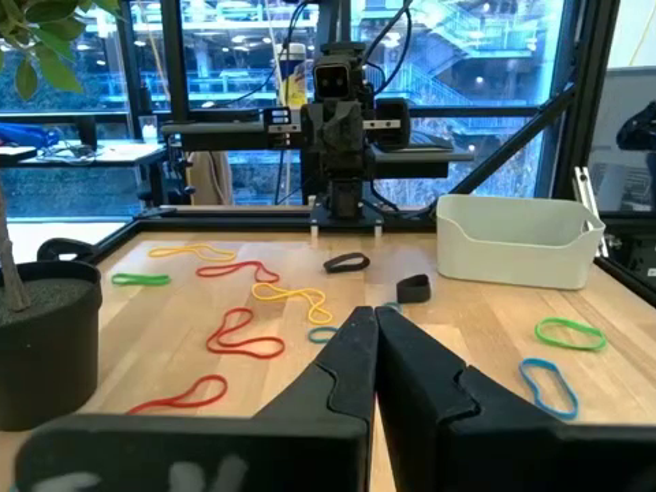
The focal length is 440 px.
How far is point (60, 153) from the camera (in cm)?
201.4
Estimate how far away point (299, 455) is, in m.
0.035
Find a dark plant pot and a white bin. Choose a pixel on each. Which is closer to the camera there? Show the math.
Dark plant pot: pixel (22, 364), depth ≈ 30.2 cm
White bin: pixel (524, 250), depth ≈ 53.0 cm
Compare the depths: 30.2 < 53.0
Closer to the camera: dark plant pot
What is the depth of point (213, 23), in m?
2.962
